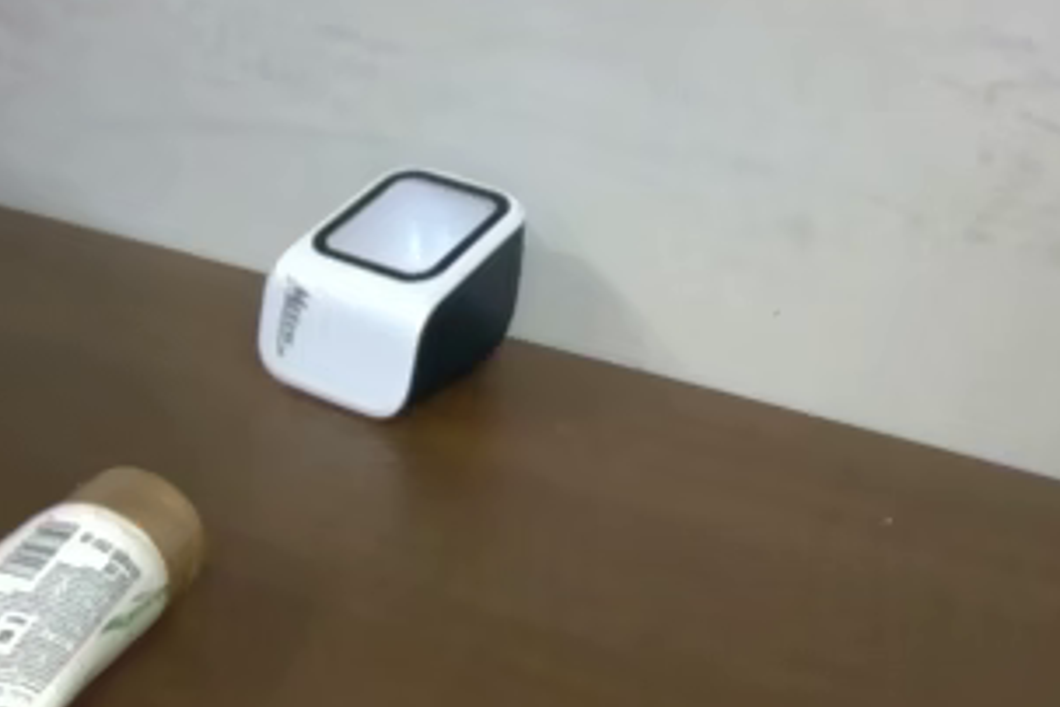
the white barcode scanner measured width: 12.2 cm
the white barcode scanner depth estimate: 52.5 cm
